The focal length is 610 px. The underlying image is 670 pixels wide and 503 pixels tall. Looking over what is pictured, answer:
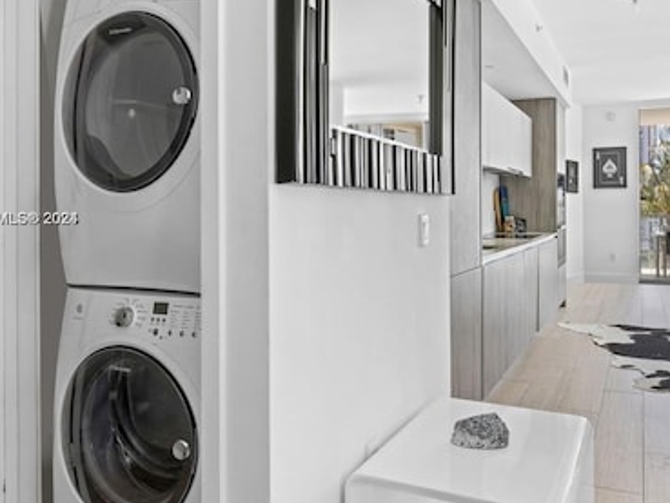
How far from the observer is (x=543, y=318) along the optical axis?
4904 millimetres

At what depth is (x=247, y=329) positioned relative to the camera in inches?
55.1

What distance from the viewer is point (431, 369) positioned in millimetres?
2315

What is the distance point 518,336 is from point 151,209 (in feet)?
9.48

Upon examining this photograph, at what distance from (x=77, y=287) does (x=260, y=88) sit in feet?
3.11

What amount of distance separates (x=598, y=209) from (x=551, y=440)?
7.57m

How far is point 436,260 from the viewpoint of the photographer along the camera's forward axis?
7.77 feet

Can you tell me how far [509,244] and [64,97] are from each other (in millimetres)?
2929

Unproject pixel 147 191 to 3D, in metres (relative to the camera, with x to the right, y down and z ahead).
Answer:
(-0.50, -0.17, 1.77)

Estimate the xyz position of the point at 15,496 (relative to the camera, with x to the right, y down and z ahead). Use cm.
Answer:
(-93, 72, 202)

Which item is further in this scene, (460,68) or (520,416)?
(460,68)

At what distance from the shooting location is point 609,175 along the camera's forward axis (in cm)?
844

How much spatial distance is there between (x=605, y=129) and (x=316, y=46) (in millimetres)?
8239

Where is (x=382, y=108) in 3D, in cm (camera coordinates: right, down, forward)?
(15, -44, 187)

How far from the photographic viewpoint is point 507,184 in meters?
5.89

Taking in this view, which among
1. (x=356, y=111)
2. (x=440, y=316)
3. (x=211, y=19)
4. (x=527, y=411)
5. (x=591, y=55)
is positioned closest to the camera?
(x=211, y=19)

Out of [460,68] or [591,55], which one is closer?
[460,68]

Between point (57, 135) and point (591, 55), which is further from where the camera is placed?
point (591, 55)

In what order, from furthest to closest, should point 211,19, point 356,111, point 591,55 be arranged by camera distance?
point 591,55 > point 356,111 > point 211,19

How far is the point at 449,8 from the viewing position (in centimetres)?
228

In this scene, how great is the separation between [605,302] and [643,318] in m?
0.99

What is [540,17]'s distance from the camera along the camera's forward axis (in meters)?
4.66

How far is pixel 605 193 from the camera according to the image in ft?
27.8
